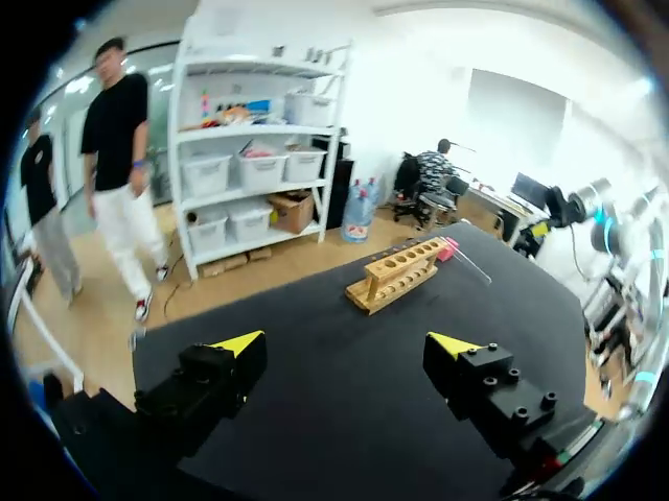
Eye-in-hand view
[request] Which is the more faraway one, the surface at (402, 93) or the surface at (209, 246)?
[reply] The surface at (402, 93).
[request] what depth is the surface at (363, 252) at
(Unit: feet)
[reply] Roughly 6ft from the viewpoint.
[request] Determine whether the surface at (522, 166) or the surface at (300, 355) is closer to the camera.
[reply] Pretty sure it's the surface at (300, 355).
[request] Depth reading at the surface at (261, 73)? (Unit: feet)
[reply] Somewhere near 4ft.
